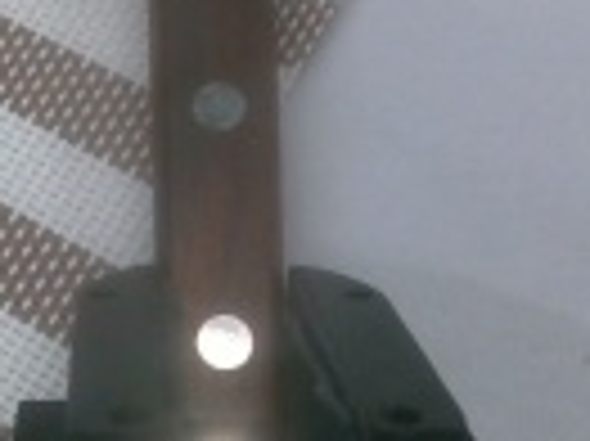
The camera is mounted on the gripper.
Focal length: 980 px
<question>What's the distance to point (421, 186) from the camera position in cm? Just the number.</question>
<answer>12.0</answer>
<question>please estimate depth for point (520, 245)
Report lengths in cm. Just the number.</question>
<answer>11.9</answer>
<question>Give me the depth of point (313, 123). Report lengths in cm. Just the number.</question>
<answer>12.2</answer>
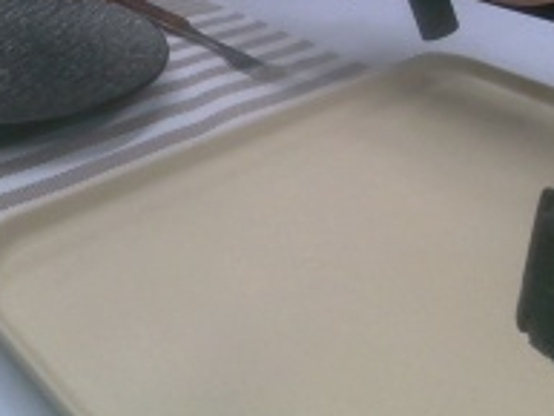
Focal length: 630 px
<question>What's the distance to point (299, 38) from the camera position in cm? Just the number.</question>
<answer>46.9</answer>
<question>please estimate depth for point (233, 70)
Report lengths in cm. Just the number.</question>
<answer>40.1</answer>
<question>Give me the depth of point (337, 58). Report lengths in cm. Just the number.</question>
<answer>44.8</answer>
